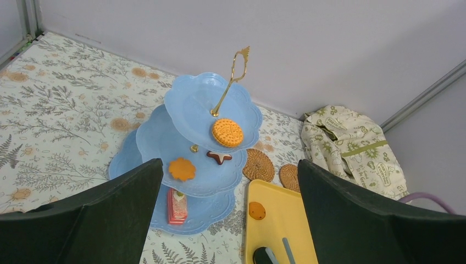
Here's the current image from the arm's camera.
Give the straight-line distance between the small orange biscuit at (227, 132) and the tool tip. Answer in a sentence.
Answer: Distance from the claw tips to the small orange biscuit at (227, 132) is estimated at 19.1 centimetres.
